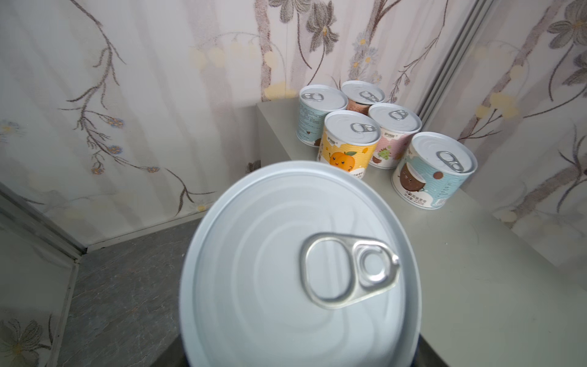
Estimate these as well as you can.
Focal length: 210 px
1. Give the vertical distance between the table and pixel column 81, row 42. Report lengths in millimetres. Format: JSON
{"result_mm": 74}
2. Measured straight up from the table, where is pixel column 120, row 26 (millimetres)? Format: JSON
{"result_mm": 94}
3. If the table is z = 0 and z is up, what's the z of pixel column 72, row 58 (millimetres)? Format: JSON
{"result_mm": 53}
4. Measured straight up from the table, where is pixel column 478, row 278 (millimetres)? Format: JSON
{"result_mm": 0}
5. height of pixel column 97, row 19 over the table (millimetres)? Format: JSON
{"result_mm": 102}
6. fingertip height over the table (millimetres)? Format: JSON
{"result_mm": 95}
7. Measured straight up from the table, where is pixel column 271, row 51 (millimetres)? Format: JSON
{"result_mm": 53}
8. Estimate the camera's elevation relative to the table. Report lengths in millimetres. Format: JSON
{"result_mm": 197}
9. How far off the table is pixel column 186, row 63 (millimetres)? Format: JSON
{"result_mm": 39}
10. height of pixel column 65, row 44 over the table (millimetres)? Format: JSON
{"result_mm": 71}
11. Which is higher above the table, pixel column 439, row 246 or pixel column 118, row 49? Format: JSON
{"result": "pixel column 118, row 49"}
